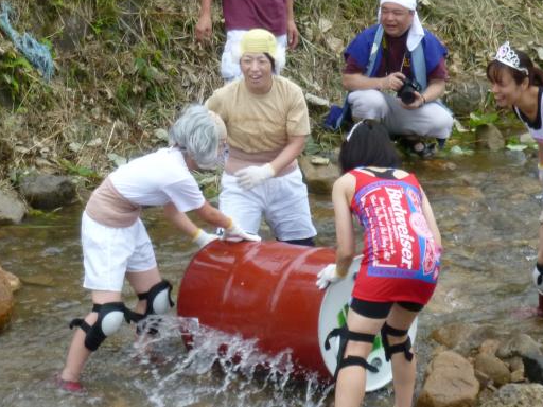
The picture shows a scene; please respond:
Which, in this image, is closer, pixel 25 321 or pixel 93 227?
pixel 93 227

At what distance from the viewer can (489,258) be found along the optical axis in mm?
12048

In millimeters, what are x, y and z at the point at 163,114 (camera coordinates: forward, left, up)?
(16078, 899, 739)

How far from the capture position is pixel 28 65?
594 inches

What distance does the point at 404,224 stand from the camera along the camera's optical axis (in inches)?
298

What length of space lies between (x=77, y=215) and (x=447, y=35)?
7218mm

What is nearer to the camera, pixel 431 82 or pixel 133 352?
pixel 133 352

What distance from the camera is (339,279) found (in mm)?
8196

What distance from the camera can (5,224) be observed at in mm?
13094

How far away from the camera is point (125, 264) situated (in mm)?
8803

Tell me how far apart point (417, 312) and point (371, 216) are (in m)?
0.48

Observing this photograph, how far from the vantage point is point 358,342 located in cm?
755

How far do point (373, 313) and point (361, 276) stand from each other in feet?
0.52

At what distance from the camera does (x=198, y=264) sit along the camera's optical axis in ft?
30.0

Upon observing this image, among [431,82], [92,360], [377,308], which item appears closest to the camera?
[377,308]

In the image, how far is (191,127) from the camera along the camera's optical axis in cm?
855

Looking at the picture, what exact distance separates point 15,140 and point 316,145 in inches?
114

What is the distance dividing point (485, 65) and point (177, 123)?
11.1 metres

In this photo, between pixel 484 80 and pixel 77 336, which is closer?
pixel 77 336

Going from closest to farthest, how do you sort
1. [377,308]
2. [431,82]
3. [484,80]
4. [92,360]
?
[377,308] < [92,360] < [431,82] < [484,80]

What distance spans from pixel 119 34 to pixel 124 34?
0.06m

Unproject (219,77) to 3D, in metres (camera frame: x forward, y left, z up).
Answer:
(16.87, 0.46, 1.10)

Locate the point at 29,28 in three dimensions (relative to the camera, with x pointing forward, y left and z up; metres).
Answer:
(15.51, 1.95, 1.41)
